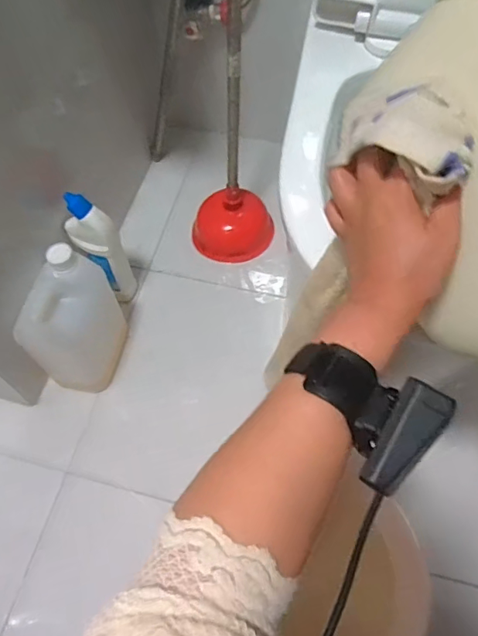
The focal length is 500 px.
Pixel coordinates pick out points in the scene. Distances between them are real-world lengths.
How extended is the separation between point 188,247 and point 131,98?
0.307 meters

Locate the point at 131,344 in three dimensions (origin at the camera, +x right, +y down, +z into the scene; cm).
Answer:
(-18.6, 4.6, 85.5)

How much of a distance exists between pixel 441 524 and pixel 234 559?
65.2 cm

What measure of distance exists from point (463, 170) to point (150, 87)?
2.828 ft

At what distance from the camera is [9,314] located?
0.718m

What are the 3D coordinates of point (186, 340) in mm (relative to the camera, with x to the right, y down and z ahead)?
(-92, 40, 868)

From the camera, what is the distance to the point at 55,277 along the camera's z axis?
2.286 ft

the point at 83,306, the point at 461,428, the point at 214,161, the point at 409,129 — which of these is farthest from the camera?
the point at 214,161

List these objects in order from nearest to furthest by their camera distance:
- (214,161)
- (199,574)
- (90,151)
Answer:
(199,574) < (90,151) < (214,161)

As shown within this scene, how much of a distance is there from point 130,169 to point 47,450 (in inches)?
22.29

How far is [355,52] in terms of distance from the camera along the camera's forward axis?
0.654 metres

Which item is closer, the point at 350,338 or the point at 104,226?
the point at 350,338

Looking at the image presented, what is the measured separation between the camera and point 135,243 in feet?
3.228

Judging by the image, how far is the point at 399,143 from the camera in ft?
0.954

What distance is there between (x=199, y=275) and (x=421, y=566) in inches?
24.02

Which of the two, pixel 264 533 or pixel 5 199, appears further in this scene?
pixel 5 199

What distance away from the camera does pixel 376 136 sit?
11.86 inches

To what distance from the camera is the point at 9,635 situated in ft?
2.177

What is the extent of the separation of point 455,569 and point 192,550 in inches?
26.16

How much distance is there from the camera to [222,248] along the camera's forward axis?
3.231 ft

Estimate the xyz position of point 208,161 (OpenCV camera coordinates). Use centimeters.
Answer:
(-6.7, -33.6, 108.3)

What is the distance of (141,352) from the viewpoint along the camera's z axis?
848mm

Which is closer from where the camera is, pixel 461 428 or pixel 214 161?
pixel 461 428
